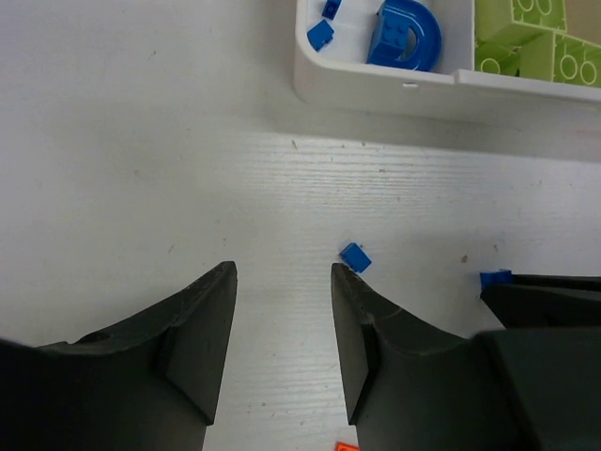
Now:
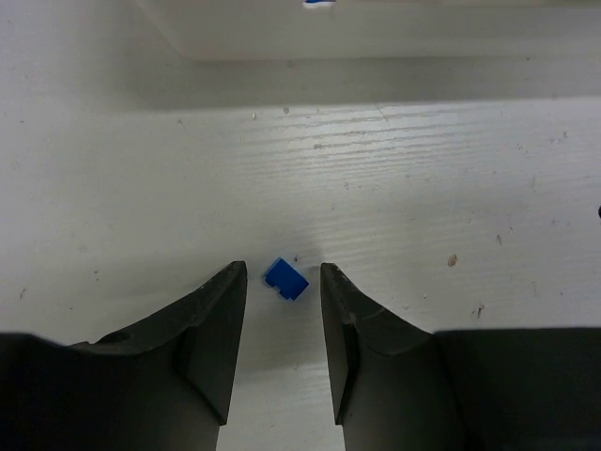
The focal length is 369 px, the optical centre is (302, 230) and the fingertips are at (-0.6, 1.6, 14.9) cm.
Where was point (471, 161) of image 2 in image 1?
[479, 192]
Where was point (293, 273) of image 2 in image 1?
[361, 253]
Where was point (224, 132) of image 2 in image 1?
[322, 153]
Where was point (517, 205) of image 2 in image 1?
[508, 225]
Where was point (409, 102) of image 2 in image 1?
[442, 149]
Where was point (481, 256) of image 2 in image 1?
[483, 258]
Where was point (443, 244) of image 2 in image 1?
[458, 247]
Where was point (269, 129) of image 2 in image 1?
[351, 155]
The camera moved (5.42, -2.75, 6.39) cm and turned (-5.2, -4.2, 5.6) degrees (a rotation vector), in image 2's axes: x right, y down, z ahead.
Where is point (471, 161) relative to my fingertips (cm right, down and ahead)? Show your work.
Match in image 1: (479, 192)
Lens distortion: small
With the camera's turn undone = (479, 192) rotated by (5.2, 4.2, -5.6) degrees = (510, 136)
Disparity in x = 510 - 471 = 39 px
Pixels from centre = 510 - 302 = 208 px
Depth = (focal length * move right - pixels from centre * move ahead) / disparity = (369 * 5.42 - 208 * 6.39) / 39 = (1999.98 - 1329.12) / 39 = 670.86 / 39 = 17.2 cm
Right of the camera = (x - centre x) * depth / focal length = (471 - 302) * 17.2 / 369 = 7.9 cm
Down from the camera = (y - centre y) * depth / focal length = (161 - 230) * 17.2 / 369 = -3.2 cm
Offset = (right, down, depth) - fingertips = (7.9, -3.2, 17.2) - (-0.6, 1.6, 14.9) = (8.5, -4.8, 2.3) cm
If I closed now, would that point be between the fingertips? no
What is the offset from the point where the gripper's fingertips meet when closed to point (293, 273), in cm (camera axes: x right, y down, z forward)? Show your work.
Match in image 1: (361, 253)
Lens distortion: small
With the camera's turn undone = (361, 253) rotated by (5.2, 4.2, -5.6) degrees = (389, 212)
Disparity in x = 389 - 293 = 96 px
Pixels from centre = 389 - 302 = 87 px
Depth = (focal length * move right - pixels from centre * move ahead) / disparity = (369 * 5.42 - 87 * 6.39) / 96 = (1999.98 - 555.93) / 96 = 1444.05 / 96 = 15.0 cm
Right of the camera = (x - centre x) * depth / focal length = (293 - 302) * 15.0 / 369 = -0.4 cm
Down from the camera = (y - centre y) * depth / focal length = (273 - 230) * 15.0 / 369 = 1.7 cm
Offset = (right, down, depth) - fingertips = (-0.4, 1.7, 15.0) - (-0.6, 1.6, 14.9) = (0.2, 0.1, 0.1) cm
If I closed now, would that point be between the fingertips? yes
